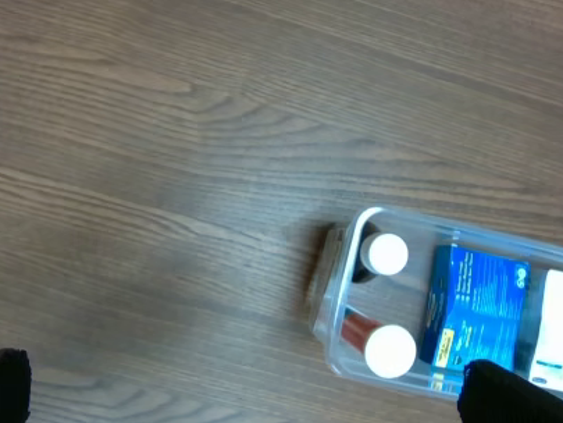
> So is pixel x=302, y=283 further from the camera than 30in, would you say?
No
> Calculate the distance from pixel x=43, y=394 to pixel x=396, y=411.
12.9in
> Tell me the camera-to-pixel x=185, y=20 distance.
16.6in
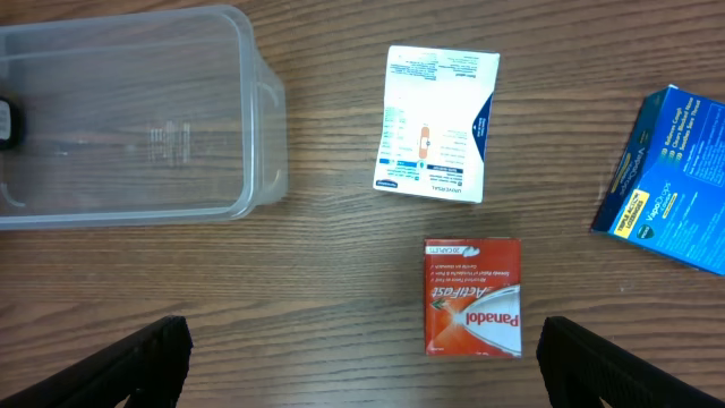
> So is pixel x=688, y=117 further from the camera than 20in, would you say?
No
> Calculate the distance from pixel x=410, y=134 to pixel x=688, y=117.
7.5in
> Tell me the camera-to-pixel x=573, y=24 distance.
11.4in
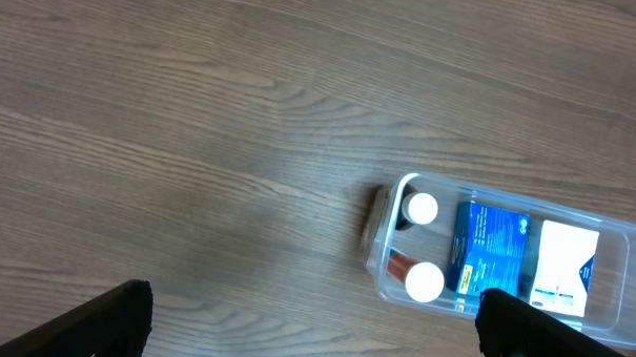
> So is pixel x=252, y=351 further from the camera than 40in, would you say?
No
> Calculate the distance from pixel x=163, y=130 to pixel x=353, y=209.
9.8in
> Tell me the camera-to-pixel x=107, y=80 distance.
15.6in
